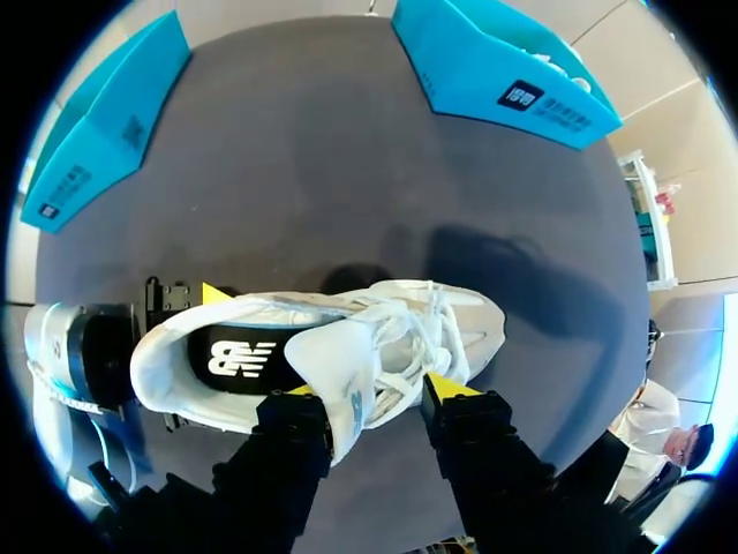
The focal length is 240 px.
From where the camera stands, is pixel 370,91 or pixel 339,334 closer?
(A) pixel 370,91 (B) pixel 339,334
B

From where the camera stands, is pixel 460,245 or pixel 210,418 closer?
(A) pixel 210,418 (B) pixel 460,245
A

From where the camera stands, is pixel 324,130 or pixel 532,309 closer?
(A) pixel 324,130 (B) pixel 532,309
A

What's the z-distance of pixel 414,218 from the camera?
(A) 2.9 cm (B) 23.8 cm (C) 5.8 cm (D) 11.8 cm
B

